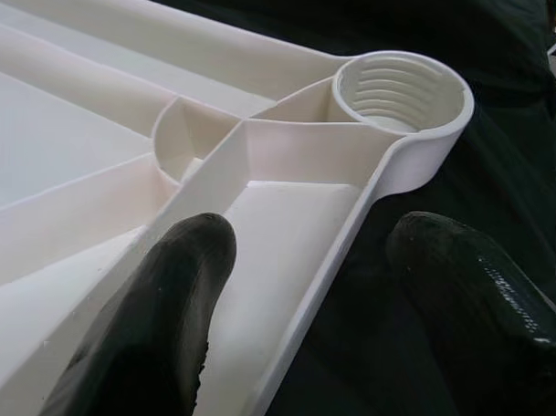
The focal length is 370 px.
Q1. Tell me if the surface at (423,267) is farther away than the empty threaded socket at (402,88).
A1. No

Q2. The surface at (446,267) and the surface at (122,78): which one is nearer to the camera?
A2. The surface at (446,267)

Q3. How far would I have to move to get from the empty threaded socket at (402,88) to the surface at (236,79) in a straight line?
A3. About 97 mm

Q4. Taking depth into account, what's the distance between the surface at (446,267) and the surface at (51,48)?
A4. About 226 mm

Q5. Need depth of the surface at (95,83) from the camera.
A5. About 197 mm

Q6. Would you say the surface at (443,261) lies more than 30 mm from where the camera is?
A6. Yes

